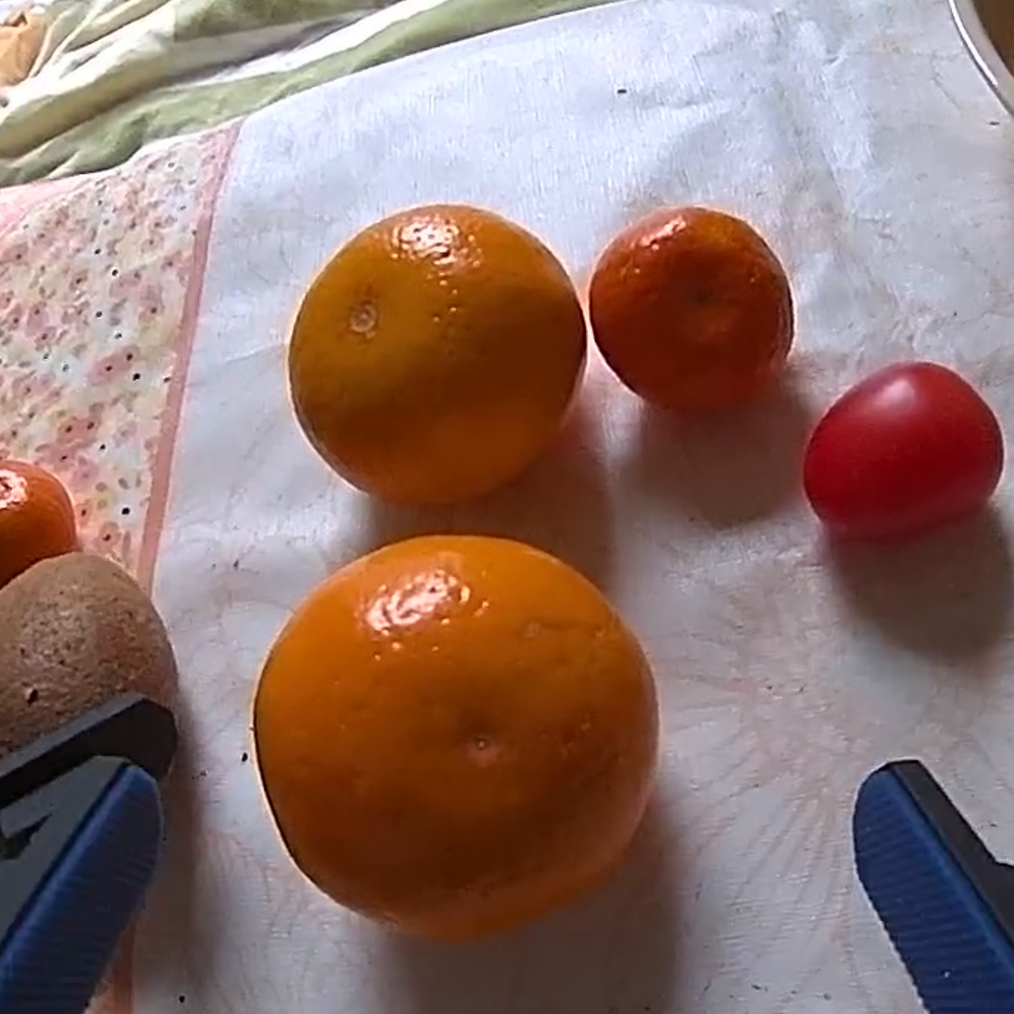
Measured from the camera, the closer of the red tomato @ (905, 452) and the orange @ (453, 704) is the orange.
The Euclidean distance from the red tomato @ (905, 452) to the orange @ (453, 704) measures 3.2 inches.
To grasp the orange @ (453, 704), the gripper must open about 2.3 inches.
